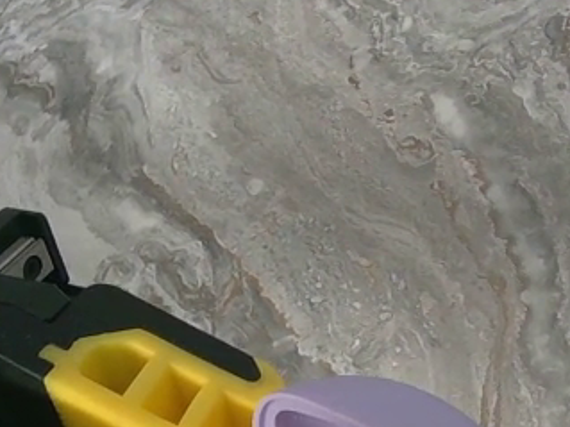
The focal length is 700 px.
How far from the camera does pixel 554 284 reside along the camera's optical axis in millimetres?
302

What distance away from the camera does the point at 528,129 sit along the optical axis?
0.341m

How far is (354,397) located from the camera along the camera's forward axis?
10.6 centimetres

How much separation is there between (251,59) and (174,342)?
33.4 cm

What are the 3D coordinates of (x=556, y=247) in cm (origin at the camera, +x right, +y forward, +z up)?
(12.4, 30.9, -1.5)

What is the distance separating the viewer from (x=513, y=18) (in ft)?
1.227

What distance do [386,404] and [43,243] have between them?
97mm

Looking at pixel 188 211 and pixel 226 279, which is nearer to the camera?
pixel 226 279

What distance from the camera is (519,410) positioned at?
0.286 metres

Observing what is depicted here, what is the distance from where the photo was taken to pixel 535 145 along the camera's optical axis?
33.6 cm

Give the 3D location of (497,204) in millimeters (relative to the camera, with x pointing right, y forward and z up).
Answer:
(103, 331, 4)

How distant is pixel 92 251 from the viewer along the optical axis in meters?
0.435

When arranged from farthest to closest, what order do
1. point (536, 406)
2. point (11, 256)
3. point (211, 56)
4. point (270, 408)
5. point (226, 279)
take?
point (211, 56), point (226, 279), point (536, 406), point (11, 256), point (270, 408)

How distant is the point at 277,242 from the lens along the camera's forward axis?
14.86 inches

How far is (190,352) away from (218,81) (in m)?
0.337

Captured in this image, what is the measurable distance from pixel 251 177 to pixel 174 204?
5.1cm

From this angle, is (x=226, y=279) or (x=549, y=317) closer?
(x=549, y=317)

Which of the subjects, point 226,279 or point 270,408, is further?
point 226,279

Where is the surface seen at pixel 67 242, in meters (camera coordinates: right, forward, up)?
(-0.136, 0.447, -0.019)

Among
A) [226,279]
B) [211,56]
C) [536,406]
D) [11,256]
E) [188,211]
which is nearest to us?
[11,256]

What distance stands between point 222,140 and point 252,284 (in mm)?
101

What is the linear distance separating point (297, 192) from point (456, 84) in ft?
0.338

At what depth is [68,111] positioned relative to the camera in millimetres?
504
